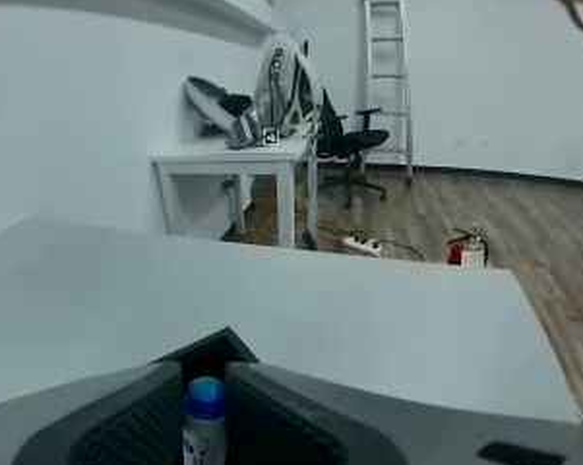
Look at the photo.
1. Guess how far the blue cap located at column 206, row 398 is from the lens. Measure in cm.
9.0 centimetres
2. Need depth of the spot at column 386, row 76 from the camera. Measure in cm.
269.3 centimetres
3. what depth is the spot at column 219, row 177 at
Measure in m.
1.592 metres
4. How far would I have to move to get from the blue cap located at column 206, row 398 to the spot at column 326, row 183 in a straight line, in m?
2.757 metres
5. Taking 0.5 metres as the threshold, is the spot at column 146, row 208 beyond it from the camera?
Yes
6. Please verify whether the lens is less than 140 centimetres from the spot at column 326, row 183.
No
